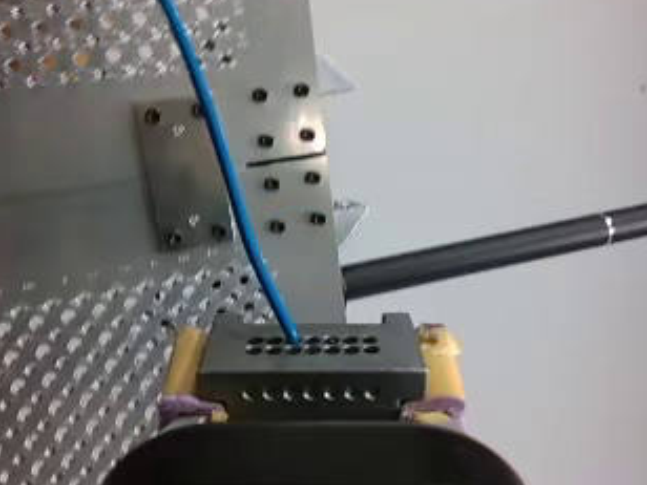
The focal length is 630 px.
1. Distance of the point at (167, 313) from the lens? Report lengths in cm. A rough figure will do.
Approximately 44cm
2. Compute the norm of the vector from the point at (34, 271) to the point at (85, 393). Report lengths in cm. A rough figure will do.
Approximately 9cm
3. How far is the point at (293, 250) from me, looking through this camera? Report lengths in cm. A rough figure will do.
Approximately 46cm
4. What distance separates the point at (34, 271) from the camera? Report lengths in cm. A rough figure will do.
Approximately 41cm
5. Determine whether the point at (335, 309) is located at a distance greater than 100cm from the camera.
No
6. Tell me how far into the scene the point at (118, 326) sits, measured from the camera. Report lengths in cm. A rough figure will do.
Approximately 43cm
